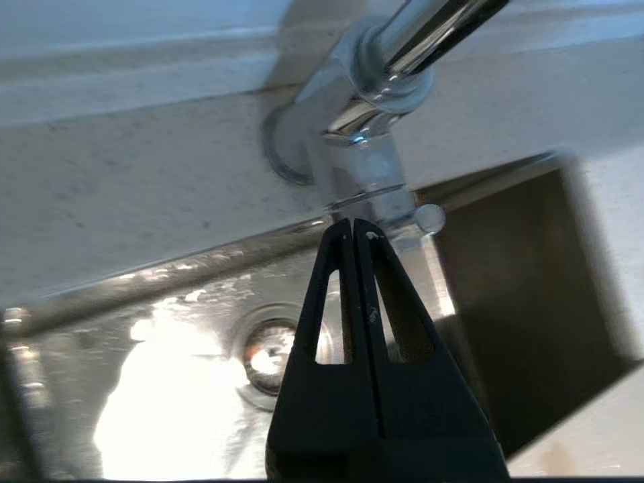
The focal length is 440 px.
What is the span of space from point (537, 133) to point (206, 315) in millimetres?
368

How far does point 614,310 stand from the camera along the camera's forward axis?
0.389 m

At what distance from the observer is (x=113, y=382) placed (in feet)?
1.427

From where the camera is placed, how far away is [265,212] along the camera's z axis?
0.914 feet

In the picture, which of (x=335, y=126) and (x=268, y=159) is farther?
(x=268, y=159)

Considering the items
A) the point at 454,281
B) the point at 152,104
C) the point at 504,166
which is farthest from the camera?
the point at 454,281

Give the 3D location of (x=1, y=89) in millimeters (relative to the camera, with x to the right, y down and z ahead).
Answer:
(-157, -74, 212)

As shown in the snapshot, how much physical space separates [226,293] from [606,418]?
37.0 centimetres

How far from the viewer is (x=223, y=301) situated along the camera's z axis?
1.555 feet

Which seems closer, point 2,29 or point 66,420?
point 2,29

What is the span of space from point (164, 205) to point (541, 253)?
1.163ft

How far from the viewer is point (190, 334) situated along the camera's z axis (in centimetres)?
45.9

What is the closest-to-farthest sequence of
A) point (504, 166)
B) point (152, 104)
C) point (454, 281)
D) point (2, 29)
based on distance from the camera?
point (2, 29) → point (152, 104) → point (504, 166) → point (454, 281)

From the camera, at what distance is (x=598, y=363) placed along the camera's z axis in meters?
0.399

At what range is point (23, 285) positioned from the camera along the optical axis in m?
0.229

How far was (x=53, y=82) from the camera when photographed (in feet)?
0.722

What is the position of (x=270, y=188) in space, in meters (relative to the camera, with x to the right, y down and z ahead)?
(-0.033, -0.034, 0.283)

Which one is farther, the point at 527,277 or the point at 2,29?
the point at 527,277

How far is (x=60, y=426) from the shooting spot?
41.3 centimetres

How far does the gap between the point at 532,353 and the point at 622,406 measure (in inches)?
4.41

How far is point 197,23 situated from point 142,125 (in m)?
0.069

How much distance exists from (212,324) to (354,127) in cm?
32.4

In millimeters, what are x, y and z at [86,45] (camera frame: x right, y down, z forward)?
(-116, -97, 215)
